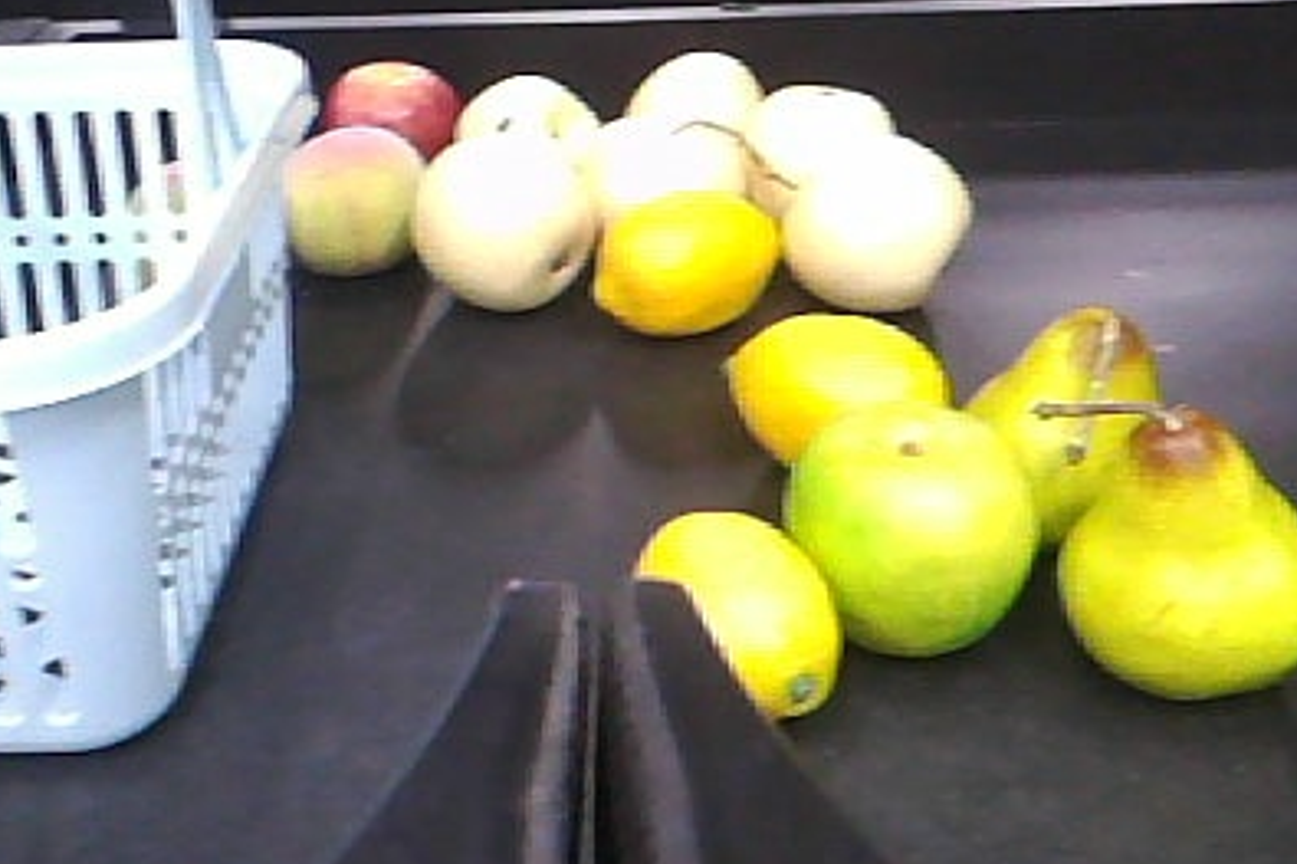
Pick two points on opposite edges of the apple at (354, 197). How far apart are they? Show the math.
Real span ≈ 7.6 cm
Opposite edges: (354, 126), (354, 274)
Span in the image = 274 - 126 = 148 px
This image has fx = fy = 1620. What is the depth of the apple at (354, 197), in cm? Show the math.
Depth = focal length · real span / span in the image = 1620 · 7.6 / 148 = 83.2 cm
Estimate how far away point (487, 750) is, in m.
0.090
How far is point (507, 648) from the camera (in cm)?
10.4
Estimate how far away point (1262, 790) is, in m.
0.474
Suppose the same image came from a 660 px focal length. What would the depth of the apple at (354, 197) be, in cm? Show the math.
Depth = focal length · real span / span in the image = 660 · 7.6 / 148 = 33.9 cm
